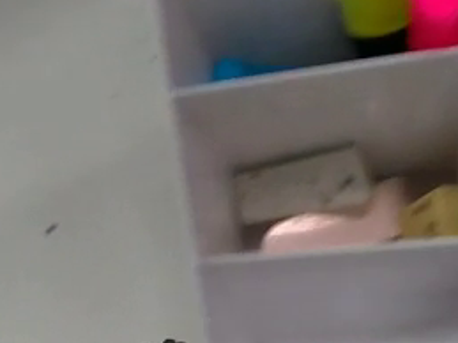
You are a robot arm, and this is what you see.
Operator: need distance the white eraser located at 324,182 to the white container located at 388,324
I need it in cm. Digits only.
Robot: 7.2
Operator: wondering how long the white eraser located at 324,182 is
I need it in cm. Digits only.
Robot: 5.3
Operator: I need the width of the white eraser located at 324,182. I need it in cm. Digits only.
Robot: 2.1
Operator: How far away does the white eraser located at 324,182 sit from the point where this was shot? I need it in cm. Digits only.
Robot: 26.3
